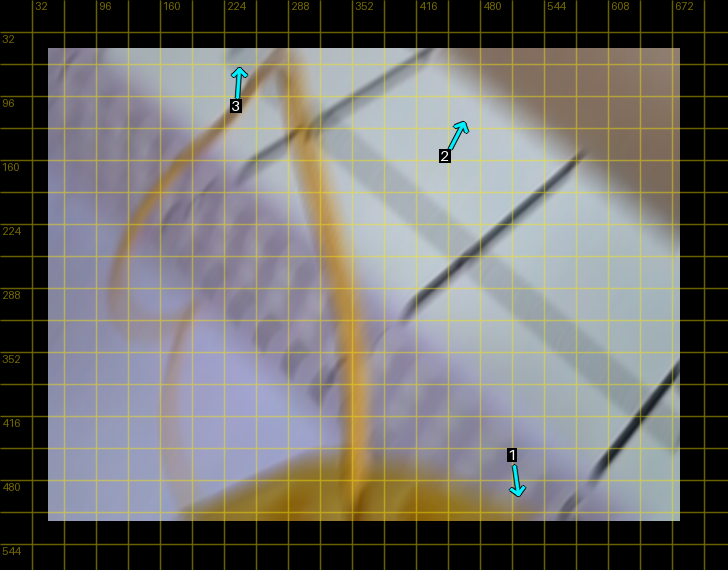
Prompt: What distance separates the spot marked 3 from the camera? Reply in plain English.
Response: Close to 0.445 m.

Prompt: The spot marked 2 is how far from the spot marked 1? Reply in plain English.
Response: Best guess: 0.224 m.

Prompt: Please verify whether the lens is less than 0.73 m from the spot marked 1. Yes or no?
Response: yes

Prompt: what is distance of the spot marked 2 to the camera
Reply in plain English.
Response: About 0.462 m from the camera.

